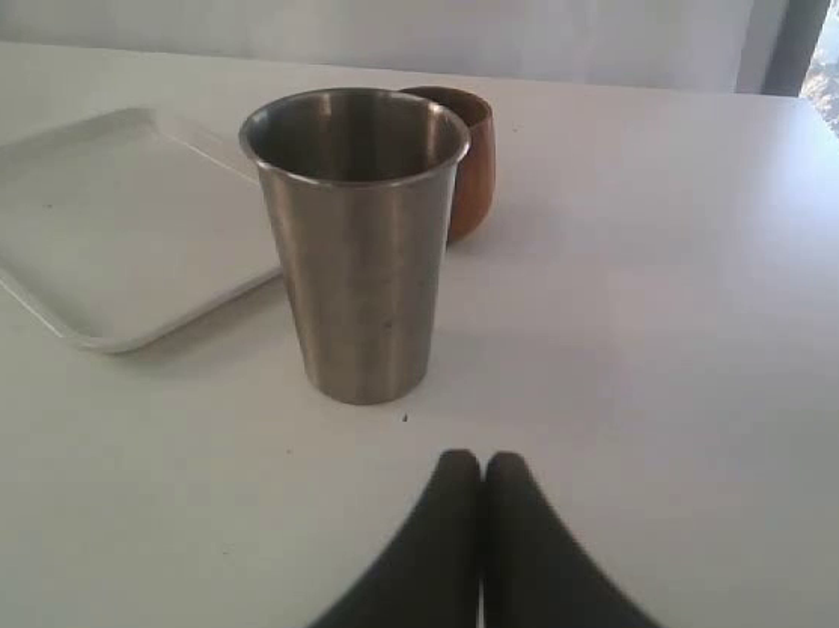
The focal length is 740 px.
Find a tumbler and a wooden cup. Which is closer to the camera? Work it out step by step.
Tumbler: pixel (362, 243), depth ≈ 27.6 cm
Wooden cup: pixel (475, 181), depth ≈ 44.0 cm
Compare the depths: 27.6 < 44.0
Closer to the camera: tumbler
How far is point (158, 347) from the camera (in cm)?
37.5
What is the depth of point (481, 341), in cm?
39.1
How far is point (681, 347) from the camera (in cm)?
39.4
